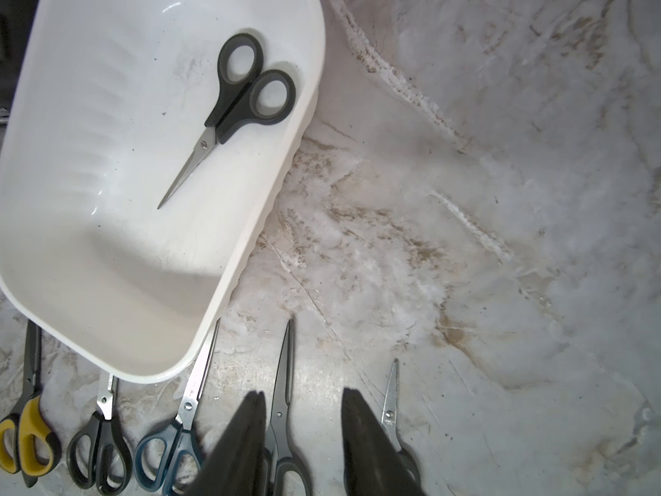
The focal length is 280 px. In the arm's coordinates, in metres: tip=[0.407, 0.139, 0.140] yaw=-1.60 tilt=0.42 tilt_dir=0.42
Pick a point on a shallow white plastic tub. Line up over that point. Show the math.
Shallow white plastic tub: at (121, 273)
Going straight down, the gripper lands at: (337, 302)
Gap right in the image: about -0.191 m
Gap up in the image: about 0.014 m
Image right, in the arm's axes = (cos(yaw), sin(yaw)) = (cos(-1.60), sin(-1.60)) = (-0.029, -1.000)
Image up, in the arm's axes = (-sin(yaw), cos(yaw)) = (1.000, -0.029)
Move = gap right * image right + gap up * image up = -0.191 * (-0.029, -1.000) + 0.014 * (1.000, -0.029) = (0.020, 0.191) m
New position = tip + move = (0.407, 0.139) + (0.020, 0.191) = (0.427, 0.330) m
Length of the move = sqrt(0.020^2 + 0.191^2) = 0.192 m
Already lined up (within 0.02 m)? 0.192 >= 0.02, so no
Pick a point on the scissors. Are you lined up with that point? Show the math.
Scissors: at (234, 112)
Going straight down, the gripper lands at: (337, 302)
Gap right in the image: about -0.076 m
Gap up in the image: about 0.132 m
Image right, in the arm's axes = (cos(yaw), sin(yaw)) = (cos(-1.60), sin(-1.60)) = (-0.029, -1.000)
Image up, in the arm's axes = (-sin(yaw), cos(yaw)) = (1.000, -0.029)
Move = gap right * image right + gap up * image up = -0.076 * (-0.029, -1.000) + 0.132 * (1.000, -0.029) = (0.134, 0.072) m
New position = tip + move = (0.407, 0.139) + (0.134, 0.072) = (0.541, 0.211) m
Length of the move = sqrt(0.134^2 + 0.072^2) = 0.152 m
Lined up (within 0.02 m)? 0.152 >= 0.02, so no
